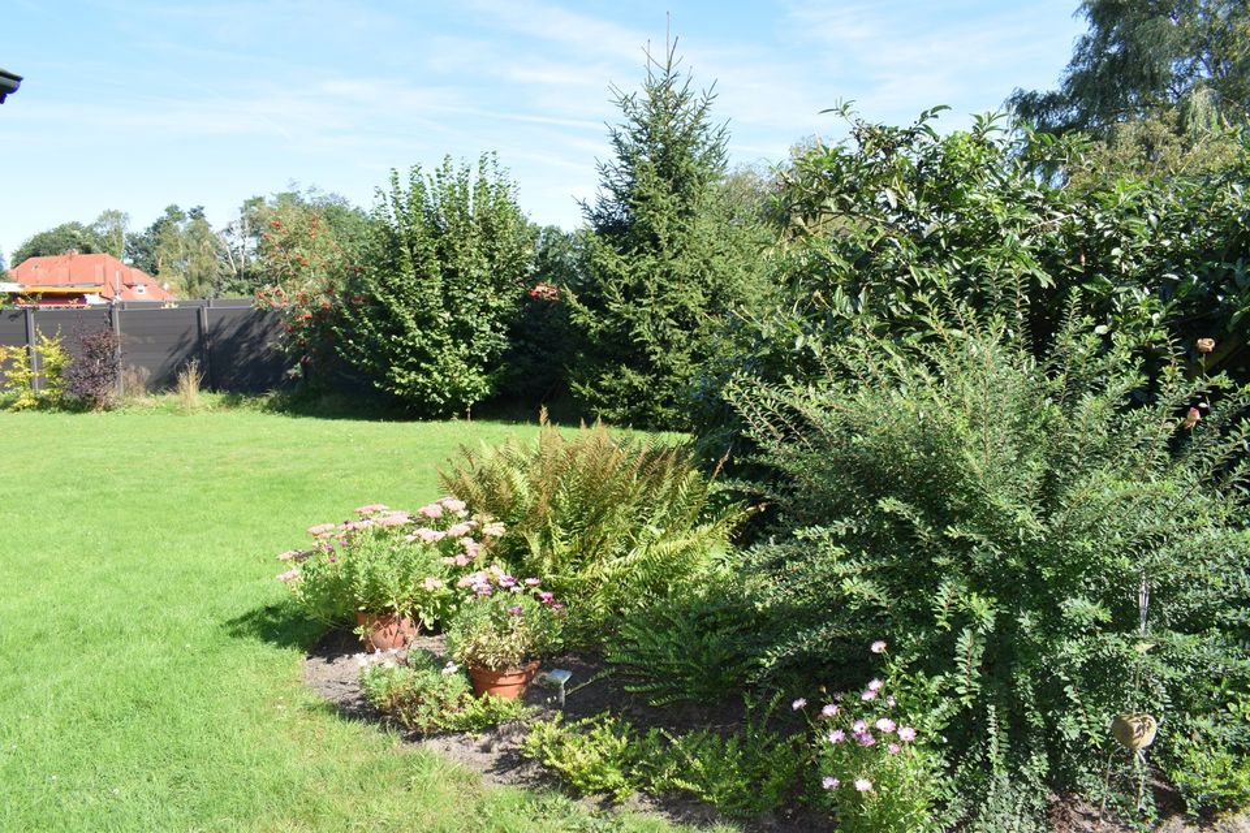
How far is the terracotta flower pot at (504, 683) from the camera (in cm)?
355.3
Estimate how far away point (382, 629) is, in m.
4.21
